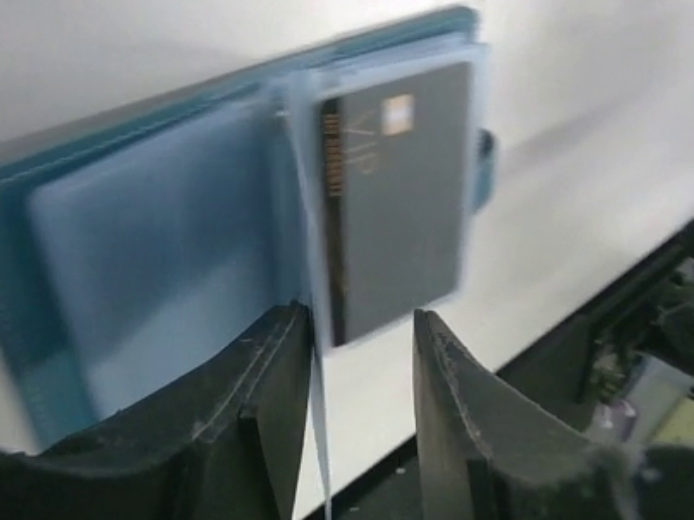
From where the picture was taken, the surface at [78, 278] is about 14.5 cm away.
The camera is separated from the surface at [208, 349] by 18.4 cm.
Looking through the camera, the surface at [167, 16] is about 14.3 cm away.
Looking at the surface at [334, 258] and the surface at [626, 38], the one further back is the surface at [626, 38].
